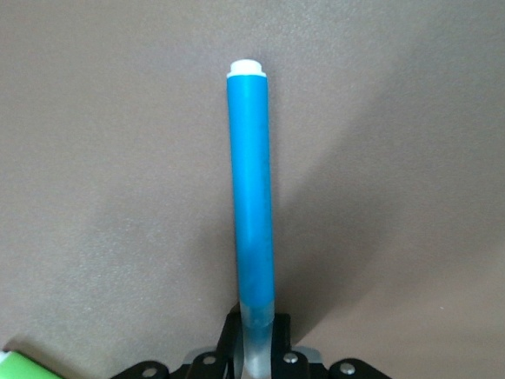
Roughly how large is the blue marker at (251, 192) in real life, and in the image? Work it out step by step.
Actual size ≈ 13.8 cm
Opposite edges: (246, 59), (258, 378)
Apparent size = sqrt((258 - 246)^2 + (378 - 59)^2) = 319 px
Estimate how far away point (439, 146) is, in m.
0.14
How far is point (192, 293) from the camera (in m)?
0.15
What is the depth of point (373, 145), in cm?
14.3
